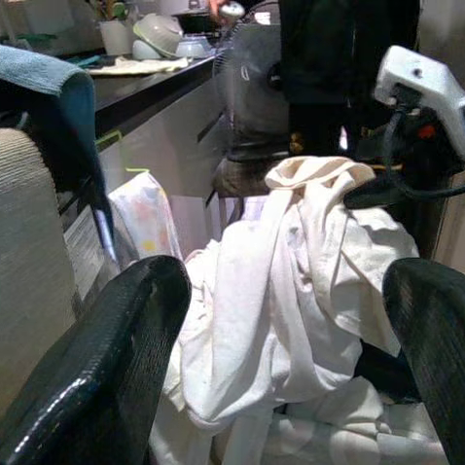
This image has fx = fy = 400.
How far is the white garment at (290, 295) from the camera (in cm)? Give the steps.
Actual size ≈ 26.2 cm
Endpoints: (168, 395), (389, 216)
Size in pixels = √((389 − 168)² + (395 − 216)²) = 284 px
Distance = focal length × actual size / size in pixels = 400 × 26.2 / 284 = 36.9 cm
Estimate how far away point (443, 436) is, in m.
0.074
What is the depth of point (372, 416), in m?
0.384
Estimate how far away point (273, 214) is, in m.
0.404
